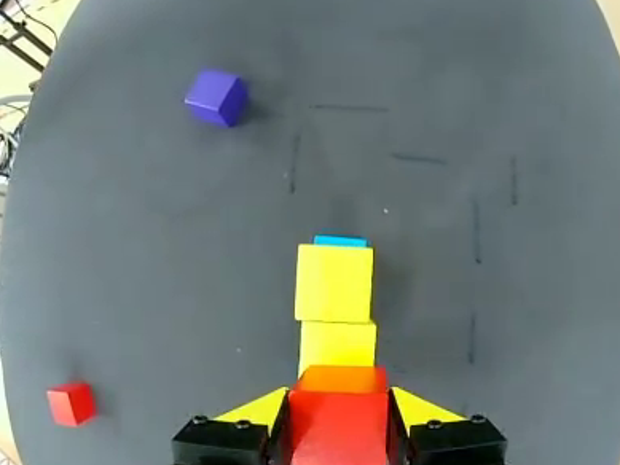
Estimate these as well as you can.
If you read the image row by row starting at the bottom edge, which of the purple cube at 219,94 or the yellow cube at 332,274 comes up first? Return JSON. Answer: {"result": "the yellow cube"}
When handing tools across in bottom-to-top image order, which of the yellow cube at 332,274 or the purple cube at 219,94 passes over last? Return JSON. Answer: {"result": "the purple cube"}
After rotating the photo 90 degrees counterclockwise, is the yellow cube at 332,274 higher or lower than the purple cube at 219,94? Return JSON. Answer: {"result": "higher"}
